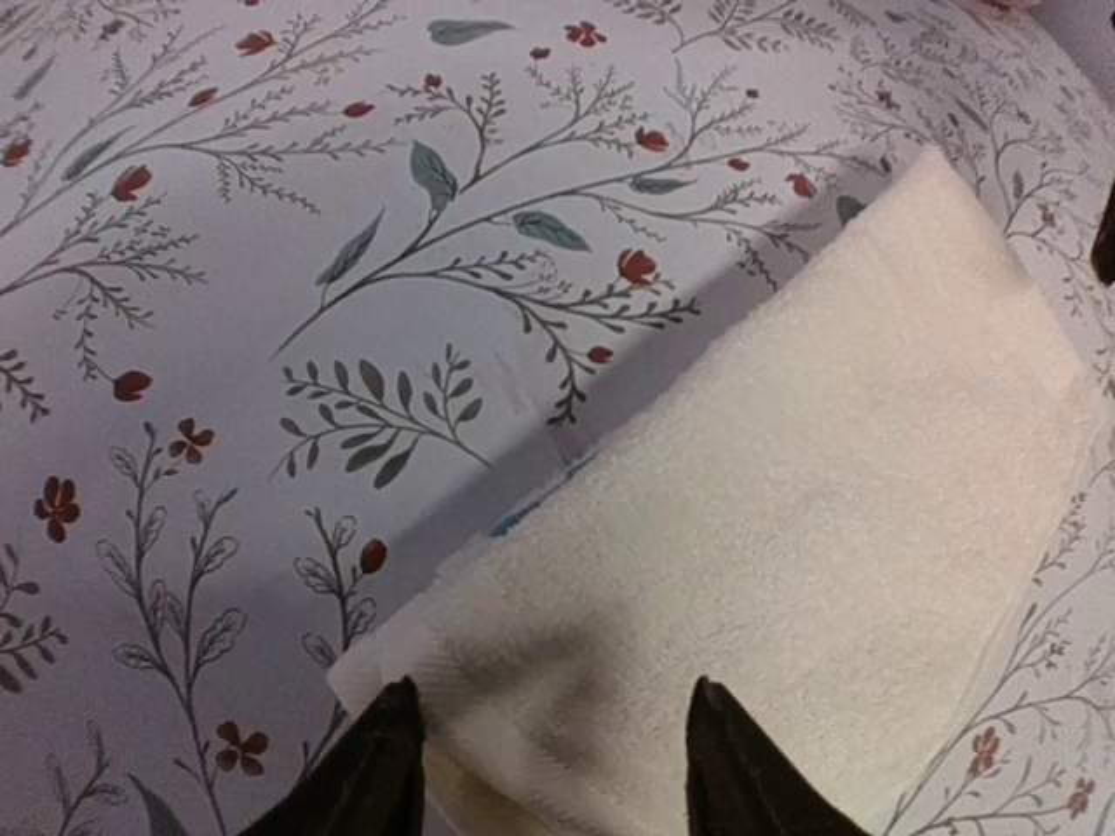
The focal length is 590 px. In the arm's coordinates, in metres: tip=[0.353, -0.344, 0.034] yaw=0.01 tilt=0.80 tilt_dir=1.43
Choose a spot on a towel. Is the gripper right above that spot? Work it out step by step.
Towel: at (819, 526)
Spot straight below the gripper: (545, 700)
Gap right in the image ≈ 0.067 m
Gap up in the image ≈ 0.035 m
Image right, in the arm's axes = (cos(yaw), sin(yaw)) = (cos(0.01), sin(0.01)) = (1.000, 0.010)
Image up, in the arm's axes = (-sin(yaw), cos(yaw)) = (-0.010, 1.000)
Move = gap right × image right + gap up × image up = 0.067 × (1.000, 0.010) + 0.035 × (-0.010, 1.000) = (0.067, 0.036) m
New position = tip + move = (0.353, -0.344) + (0.067, 0.036) = (0.420, -0.308) m
Distance to move = √(0.067² + 0.036²) = 0.076 m
Lined up (within 0.02 m)? 0.076 ≥ 0.02, so no
